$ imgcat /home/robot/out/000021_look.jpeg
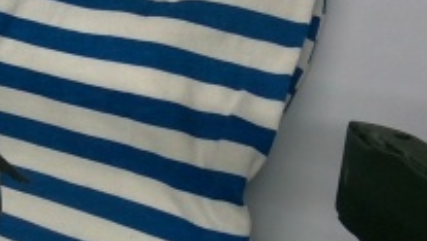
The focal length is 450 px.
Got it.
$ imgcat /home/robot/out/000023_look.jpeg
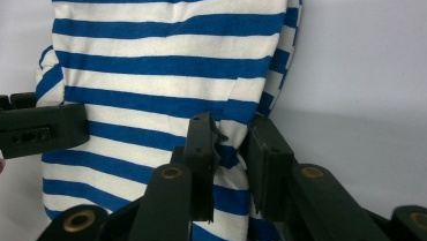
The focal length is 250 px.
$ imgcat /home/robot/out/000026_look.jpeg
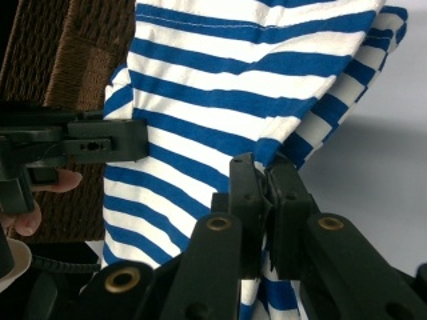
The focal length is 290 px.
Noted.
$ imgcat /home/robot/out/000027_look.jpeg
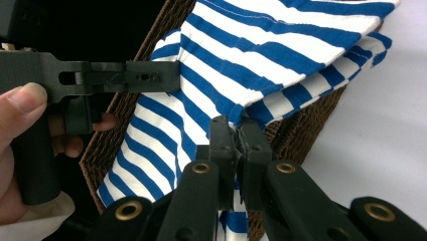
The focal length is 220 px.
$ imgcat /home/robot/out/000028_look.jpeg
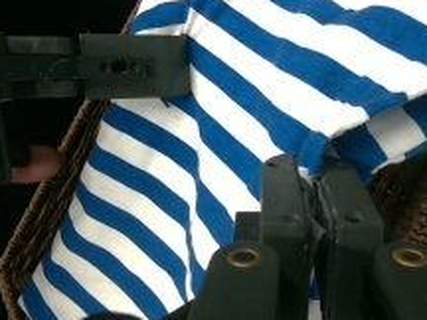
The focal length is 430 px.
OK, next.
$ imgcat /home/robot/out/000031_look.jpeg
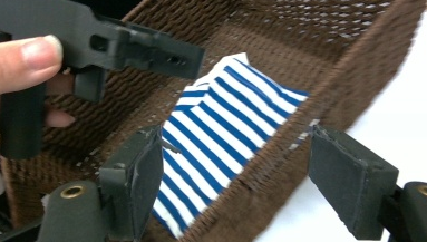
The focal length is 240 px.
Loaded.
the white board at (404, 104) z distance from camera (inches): 9.6
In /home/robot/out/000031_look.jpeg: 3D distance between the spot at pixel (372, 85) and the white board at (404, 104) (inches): 2.0
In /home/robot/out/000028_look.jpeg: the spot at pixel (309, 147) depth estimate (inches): 4.0
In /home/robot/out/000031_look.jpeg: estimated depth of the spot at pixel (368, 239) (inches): 2.9
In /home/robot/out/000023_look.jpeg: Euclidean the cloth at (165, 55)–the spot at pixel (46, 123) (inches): 2.5
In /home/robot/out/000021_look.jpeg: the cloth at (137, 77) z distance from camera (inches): 5.9
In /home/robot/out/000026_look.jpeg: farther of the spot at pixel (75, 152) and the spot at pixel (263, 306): spot at pixel (75, 152)
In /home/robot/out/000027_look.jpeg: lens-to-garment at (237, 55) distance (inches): 5.5
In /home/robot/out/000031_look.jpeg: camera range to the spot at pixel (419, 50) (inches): 10.4
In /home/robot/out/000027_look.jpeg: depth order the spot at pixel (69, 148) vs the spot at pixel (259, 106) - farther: spot at pixel (69, 148)
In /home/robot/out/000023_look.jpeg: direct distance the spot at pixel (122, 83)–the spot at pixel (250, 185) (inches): 3.0
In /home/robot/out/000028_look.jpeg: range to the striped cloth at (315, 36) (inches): 5.2
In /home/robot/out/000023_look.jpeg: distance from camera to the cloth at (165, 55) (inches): 4.0
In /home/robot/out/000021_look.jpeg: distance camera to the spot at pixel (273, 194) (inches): 6.2
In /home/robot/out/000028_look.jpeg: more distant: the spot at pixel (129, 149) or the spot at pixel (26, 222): spot at pixel (26, 222)
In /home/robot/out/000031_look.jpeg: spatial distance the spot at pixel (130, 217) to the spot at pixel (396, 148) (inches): 9.9
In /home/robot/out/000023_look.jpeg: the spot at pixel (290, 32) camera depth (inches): 4.1
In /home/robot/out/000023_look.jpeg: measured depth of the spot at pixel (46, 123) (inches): 4.3
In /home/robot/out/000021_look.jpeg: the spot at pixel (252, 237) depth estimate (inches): 6.2
